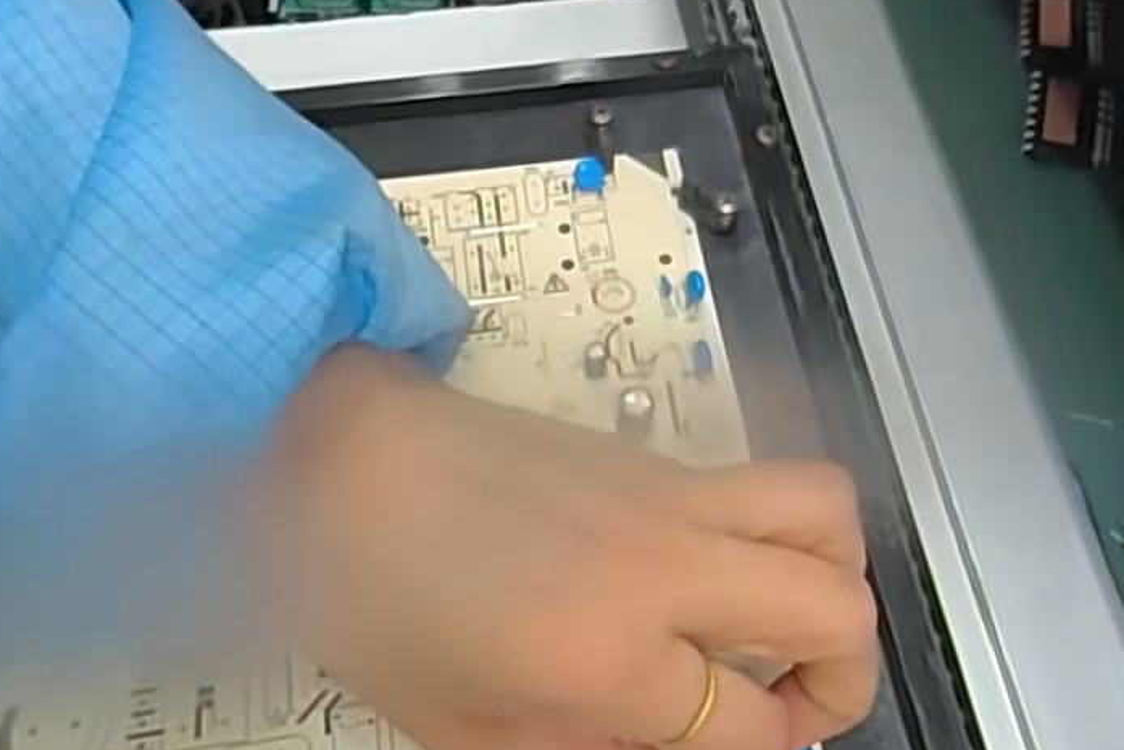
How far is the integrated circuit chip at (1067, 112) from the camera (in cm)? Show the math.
Opposite edges: (1069, 76), (1069, 164)
Real span ~ 2.9 cm
Span in the image = 164 - 76 = 88 px
Focal length ~ 1060 px
Distance = focal length * real span / span in the image = 1060 * 2.9 / 88 = 34.9 cm
